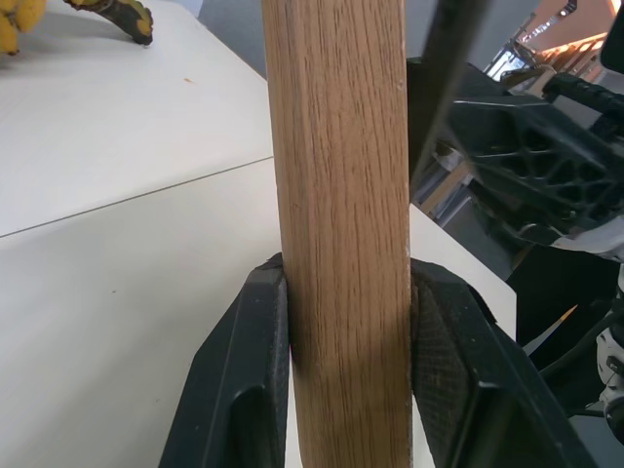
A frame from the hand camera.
How much distance separates the camera from pixel column 355, row 235 (millimetres)? No need to be exact. Leave out the unit.
81
What's the camera's distance to pixel column 521, row 128 (millimetres)? No need to be exact. Leave out the unit.
104
Is it more than 100 mm from the camera to pixel column 409, row 343? Reply YES or NO.
NO
What's the camera's distance to pixel column 366, row 284 (millimetres)? No need to be exact. Leave out the unit.
81
the depth at pixel column 315, row 211 (millimetres)? No need to be exact. Leave out the unit.
81
Looking at this photo, would you say pixel column 1, row 216 is nearer to the camera than pixel column 380, row 451? Reply YES or NO.
NO
Find the real distance, not the image one, between pixel column 380, row 451 and pixel column 355, row 235. (in millimetres) No need to be exact. Leave out the unit.
50
